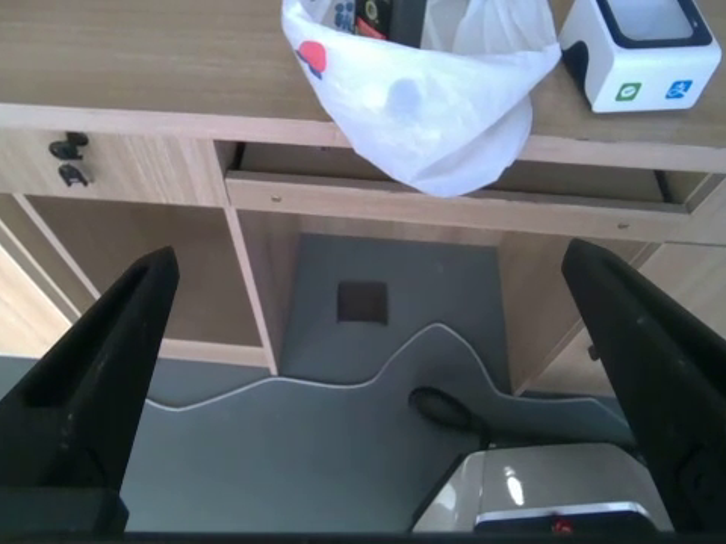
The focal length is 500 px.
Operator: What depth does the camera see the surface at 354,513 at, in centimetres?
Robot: 91 centimetres
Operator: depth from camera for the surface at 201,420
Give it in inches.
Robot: 39 inches
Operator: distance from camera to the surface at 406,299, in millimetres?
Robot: 1167 millimetres
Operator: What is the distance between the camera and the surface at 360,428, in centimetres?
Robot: 100 centimetres
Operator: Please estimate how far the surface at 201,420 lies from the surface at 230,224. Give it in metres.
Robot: 0.54 metres
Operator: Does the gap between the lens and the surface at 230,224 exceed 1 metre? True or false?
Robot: false
